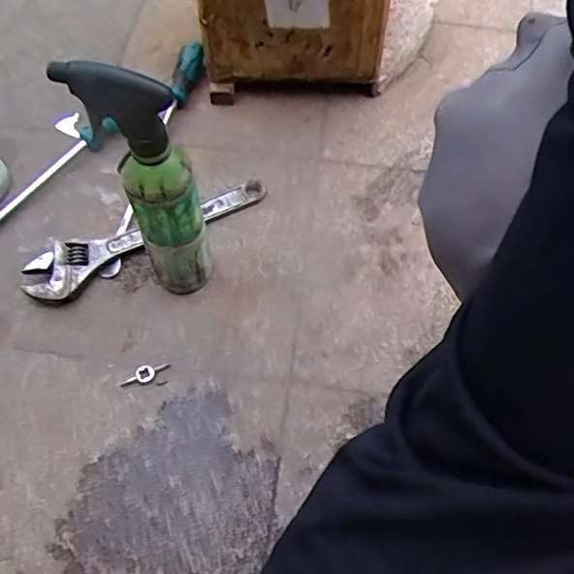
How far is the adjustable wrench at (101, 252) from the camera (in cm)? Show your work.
Edge pixels: (28, 296), (255, 180)
Real size across the line of sight ≈ 28.9 cm
Size in the image = √((255 − 28)² + (296 − 180)²) = 255 px
Focal length ≈ 560 px
Distance = focal length × real size / size in the image = 560 × 28.9 / 255 = 63.5 cm
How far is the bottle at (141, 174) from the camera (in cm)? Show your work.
Edge pixels: (74, 60), (199, 289)
Real size across the line of sight ≈ 23.7 cm
Size in the image = √((199 − 74)² + (289 − 60)²) = 261 px
Distance = focal length × real size / size in the image = 560 × 23.7 / 261 = 50.9 cm
